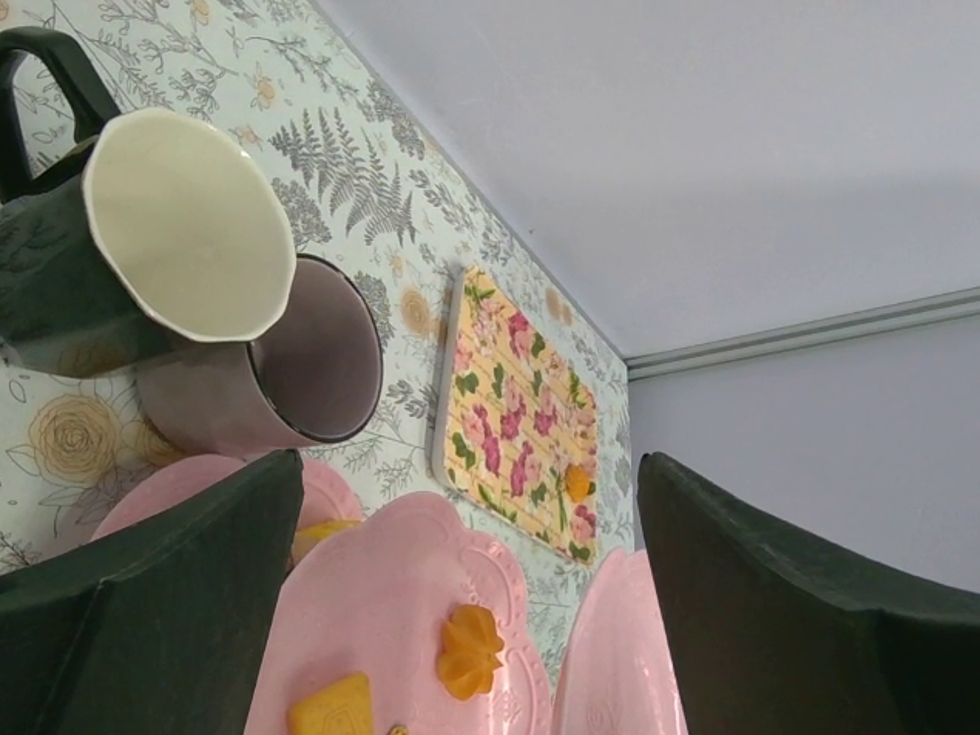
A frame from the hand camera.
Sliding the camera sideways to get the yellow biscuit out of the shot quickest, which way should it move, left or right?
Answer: Right.
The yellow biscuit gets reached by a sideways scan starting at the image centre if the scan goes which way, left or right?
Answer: Left.
